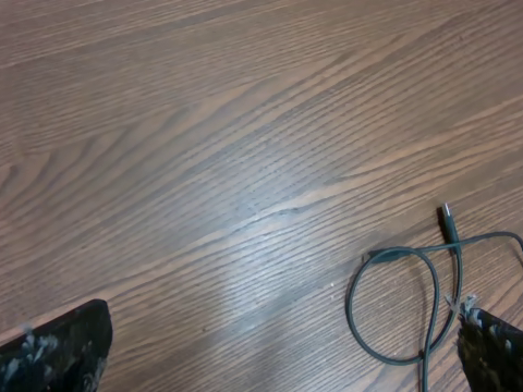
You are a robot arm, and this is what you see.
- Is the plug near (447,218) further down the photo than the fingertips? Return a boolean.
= False
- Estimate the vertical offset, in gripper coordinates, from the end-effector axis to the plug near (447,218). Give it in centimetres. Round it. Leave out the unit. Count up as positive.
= -10
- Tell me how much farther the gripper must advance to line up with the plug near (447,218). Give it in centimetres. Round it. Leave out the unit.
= 23
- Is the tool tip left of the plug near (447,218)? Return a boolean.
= True
